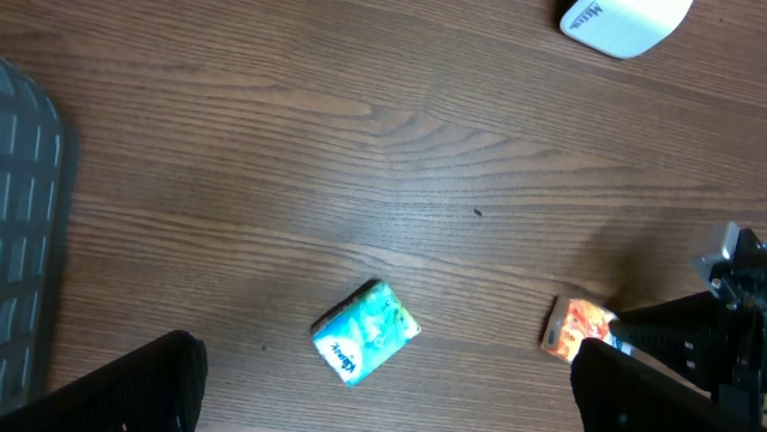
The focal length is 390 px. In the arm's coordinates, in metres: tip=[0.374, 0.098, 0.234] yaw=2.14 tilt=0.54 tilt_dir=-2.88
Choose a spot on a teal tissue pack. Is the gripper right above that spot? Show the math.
Teal tissue pack: at (368, 329)
Spot straight below the gripper: (332, 271)
Offset right in the picture: about 0.028 m
Offset up in the picture: about -0.043 m
Picture right, in the arm's axes = (cos(yaw), sin(yaw)) = (cos(2.14), sin(2.14)) = (-0.539, 0.842)
Picture up, in the arm's axes = (-sin(yaw), cos(yaw)) = (-0.842, -0.539)
Move = offset right * picture right + offset up * picture up = 0.028 * (-0.539, 0.842) + (-0.043) * (-0.842, -0.539) = (0.021, 0.047) m
Target = tip + move = (0.374, 0.098) + (0.021, 0.047) = (0.395, 0.145) m
Distance to move = sqrt(0.021^2 + 0.047^2) = 0.051 m
Lined up (within 0.02 m)? 0.051 >= 0.02, so no
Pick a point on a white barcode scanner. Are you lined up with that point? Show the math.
White barcode scanner: at (618, 25)
Spot straight below the gripper: (332, 271)
Offset right in the picture: about 0.247 m
Offset up in the picture: about 0.219 m
Picture right, in the arm's axes = (cos(yaw), sin(yaw)) = (cos(2.14), sin(2.14)) = (-0.539, 0.842)
Picture up, in the arm's axes = (-sin(yaw), cos(yaw)) = (-0.842, -0.539)
Move = offset right * picture right + offset up * picture up = 0.247 * (-0.539, 0.842) + 0.219 * (-0.842, -0.539) = (-0.318, 0.090) m
Target = tip + move = (0.374, 0.098) + (-0.318, 0.090) = (0.056, 0.188) m
Distance to move = sqrt((-0.318)^2 + 0.090^2) = 0.330 m
Lined up (within 0.02 m)? 0.330 >= 0.02, so no
